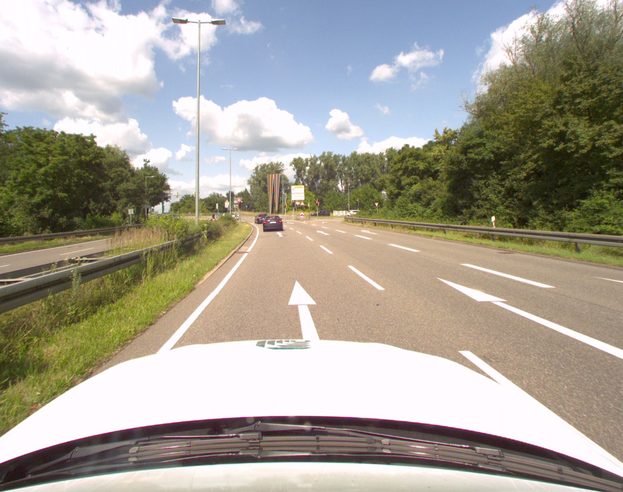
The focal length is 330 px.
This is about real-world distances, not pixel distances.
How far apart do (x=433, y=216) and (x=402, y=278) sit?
1984cm

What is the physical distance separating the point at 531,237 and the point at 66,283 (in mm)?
14518

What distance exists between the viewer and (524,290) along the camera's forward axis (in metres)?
6.87

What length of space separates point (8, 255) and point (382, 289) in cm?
1818

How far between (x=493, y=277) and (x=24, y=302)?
871 centimetres

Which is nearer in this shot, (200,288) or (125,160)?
(200,288)

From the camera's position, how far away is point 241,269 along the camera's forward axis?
920 cm

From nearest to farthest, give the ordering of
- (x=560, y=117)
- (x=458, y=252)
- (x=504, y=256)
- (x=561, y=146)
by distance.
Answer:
(x=504, y=256) → (x=458, y=252) → (x=561, y=146) → (x=560, y=117)

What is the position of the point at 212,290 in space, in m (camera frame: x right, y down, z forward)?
(-2.05, 0.88, 6.69)

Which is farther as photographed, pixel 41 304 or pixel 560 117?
pixel 560 117

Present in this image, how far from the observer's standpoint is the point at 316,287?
6.94 meters

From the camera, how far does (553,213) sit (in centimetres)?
1675

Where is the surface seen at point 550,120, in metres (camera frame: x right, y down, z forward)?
(11.16, -5.93, 16.44)

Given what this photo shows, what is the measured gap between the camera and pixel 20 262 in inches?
453

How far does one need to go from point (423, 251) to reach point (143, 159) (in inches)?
2449

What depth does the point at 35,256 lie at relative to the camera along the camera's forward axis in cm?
1363

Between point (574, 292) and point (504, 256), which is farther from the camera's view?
point (504, 256)

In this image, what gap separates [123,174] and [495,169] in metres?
40.4

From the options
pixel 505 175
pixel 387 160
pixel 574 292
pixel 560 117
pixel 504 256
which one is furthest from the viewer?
pixel 387 160

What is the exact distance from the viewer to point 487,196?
820 inches

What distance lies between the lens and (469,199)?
74.1ft

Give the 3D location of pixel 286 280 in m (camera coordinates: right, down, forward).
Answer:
(-0.61, 0.75, 7.65)

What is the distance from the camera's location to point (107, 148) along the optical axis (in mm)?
41284
